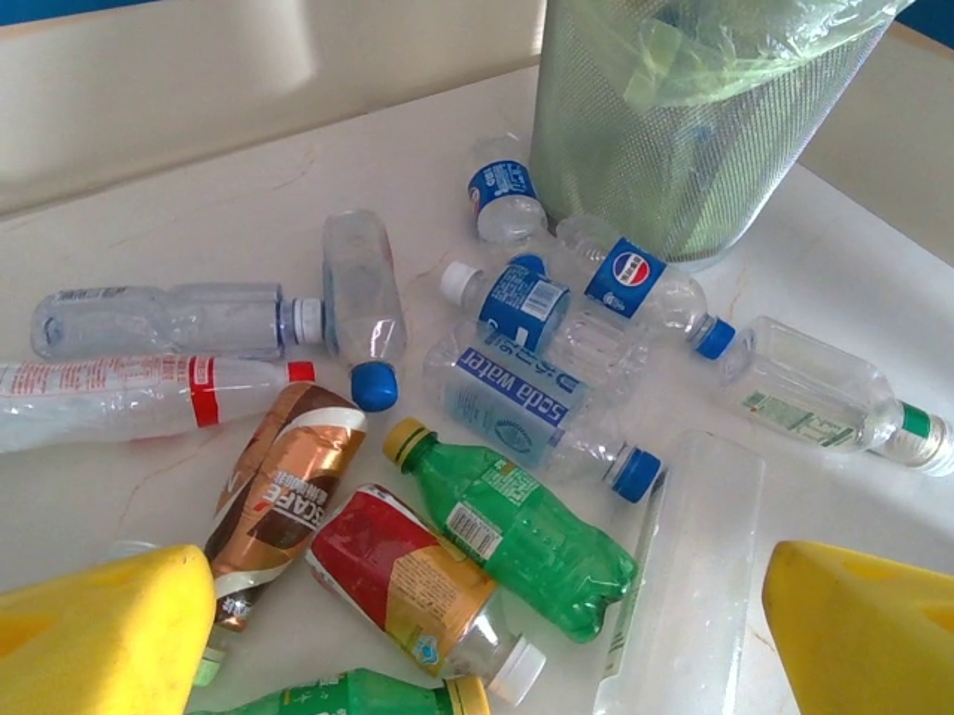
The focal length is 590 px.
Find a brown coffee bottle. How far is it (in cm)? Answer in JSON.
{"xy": [283, 499], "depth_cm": 31.3}
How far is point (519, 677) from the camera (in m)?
0.287
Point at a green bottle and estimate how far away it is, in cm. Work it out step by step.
Location: (515, 522)
Edges: (391, 432), (611, 604)
Size in the image = √((611 - 391)² + (604 - 432)²) = 279 px
Real size ≈ 15.6 cm
Distance from the camera = focal length × real size / size in the image = 590 × 15.6 / 279 = 33.0 cm
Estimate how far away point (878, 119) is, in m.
0.630
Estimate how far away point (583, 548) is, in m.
0.311
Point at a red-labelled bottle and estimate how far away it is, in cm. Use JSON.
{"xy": [403, 581], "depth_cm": 28.9}
